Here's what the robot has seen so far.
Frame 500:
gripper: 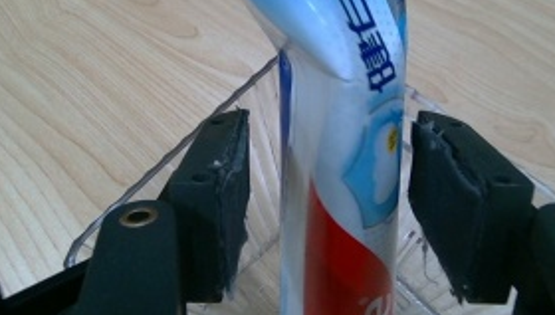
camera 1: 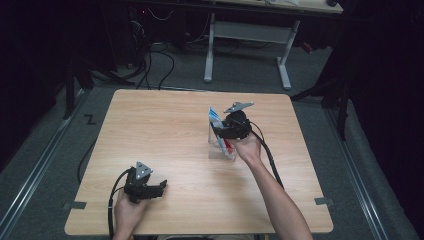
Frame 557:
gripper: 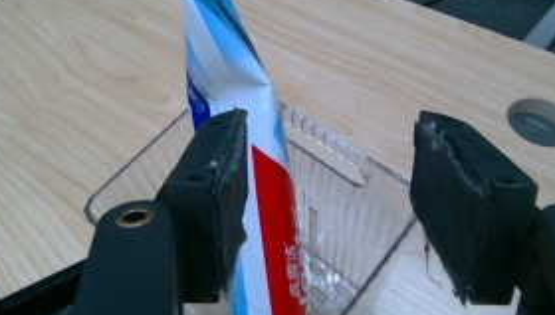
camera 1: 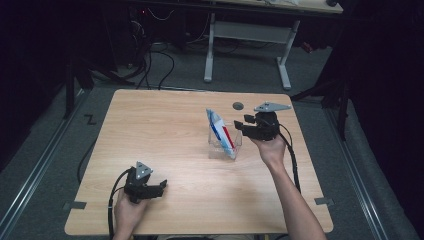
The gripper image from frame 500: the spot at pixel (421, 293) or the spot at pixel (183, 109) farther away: The spot at pixel (183, 109).
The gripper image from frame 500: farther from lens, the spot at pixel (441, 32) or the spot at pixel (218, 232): The spot at pixel (441, 32).
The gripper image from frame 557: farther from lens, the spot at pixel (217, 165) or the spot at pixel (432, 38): The spot at pixel (432, 38).
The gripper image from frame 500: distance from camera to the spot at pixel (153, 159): 235 mm.
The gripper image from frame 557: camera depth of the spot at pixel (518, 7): 1445 mm.
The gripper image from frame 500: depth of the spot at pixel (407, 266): 200 mm.
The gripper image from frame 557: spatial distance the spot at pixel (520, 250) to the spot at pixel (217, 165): 55 mm.
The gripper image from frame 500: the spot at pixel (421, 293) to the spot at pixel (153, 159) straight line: 150 mm.
